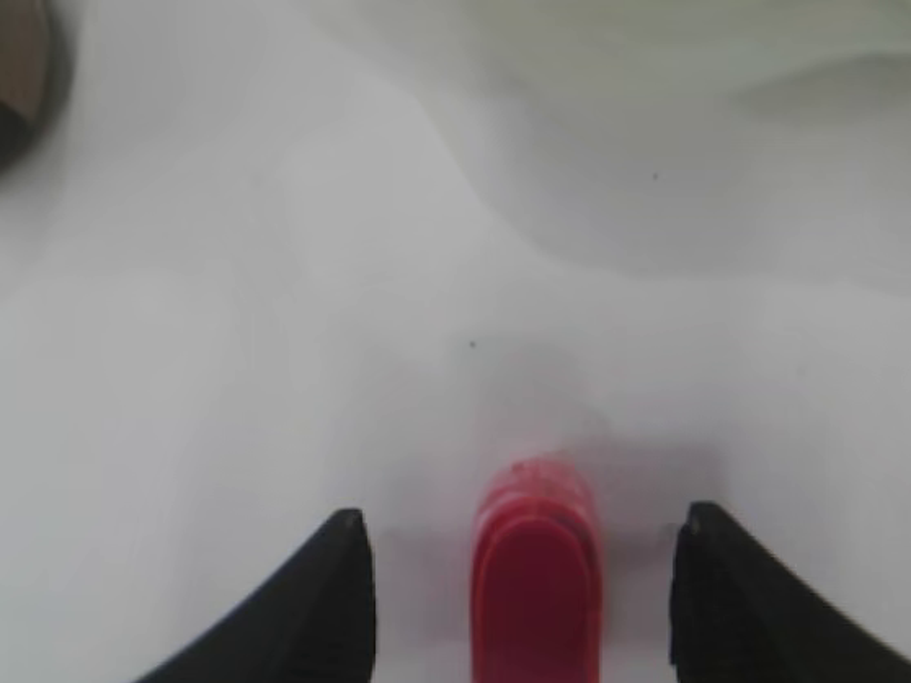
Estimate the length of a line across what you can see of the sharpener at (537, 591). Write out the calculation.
Real size: about 1.9 cm
Opposite edges: (469, 591), (603, 591)
Apparent size = 603 - 469 = 134 px
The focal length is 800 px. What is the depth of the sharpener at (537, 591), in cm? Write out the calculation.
Depth = focal length * real size / apparent size = 800 * 1.9 / 134 = 11.3 cm
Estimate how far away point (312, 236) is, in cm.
14.9
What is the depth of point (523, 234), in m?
0.147
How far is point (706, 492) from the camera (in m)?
0.145
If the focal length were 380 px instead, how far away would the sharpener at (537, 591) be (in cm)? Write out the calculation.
Depth = focal length * real size / apparent size = 380 * 1.9 / 134 = 5.4 cm
